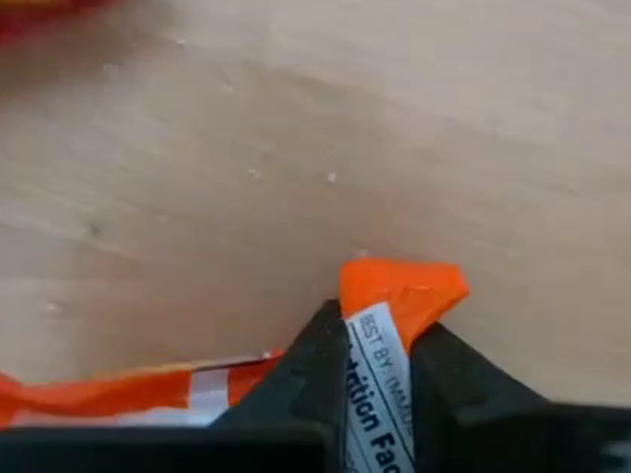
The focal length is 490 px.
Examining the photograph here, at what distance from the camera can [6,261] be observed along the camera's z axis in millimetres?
111

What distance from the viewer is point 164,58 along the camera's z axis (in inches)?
4.07

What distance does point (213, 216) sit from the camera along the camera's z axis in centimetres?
11.0

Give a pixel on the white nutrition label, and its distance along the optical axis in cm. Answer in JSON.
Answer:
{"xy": [376, 367], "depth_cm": 8.8}

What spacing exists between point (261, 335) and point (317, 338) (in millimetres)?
35

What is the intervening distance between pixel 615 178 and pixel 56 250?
12.7cm

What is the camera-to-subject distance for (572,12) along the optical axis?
0.338 feet

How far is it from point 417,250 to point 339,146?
1.17 inches

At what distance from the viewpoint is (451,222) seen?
11.2 centimetres

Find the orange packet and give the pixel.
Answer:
(132,394)

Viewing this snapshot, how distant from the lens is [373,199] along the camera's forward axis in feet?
0.362

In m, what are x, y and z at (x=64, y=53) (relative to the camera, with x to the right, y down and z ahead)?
(-0.052, -0.038, 0.103)

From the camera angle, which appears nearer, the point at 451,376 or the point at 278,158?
the point at 451,376

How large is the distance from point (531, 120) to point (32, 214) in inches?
4.42

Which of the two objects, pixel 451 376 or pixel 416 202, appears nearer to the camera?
pixel 451 376

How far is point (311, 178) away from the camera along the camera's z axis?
10.9cm

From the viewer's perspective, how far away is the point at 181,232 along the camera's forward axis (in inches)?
4.36

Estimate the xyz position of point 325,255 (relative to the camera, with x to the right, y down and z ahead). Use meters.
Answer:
(0.002, 0.004, 0.113)

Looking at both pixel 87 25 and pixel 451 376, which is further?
pixel 87 25
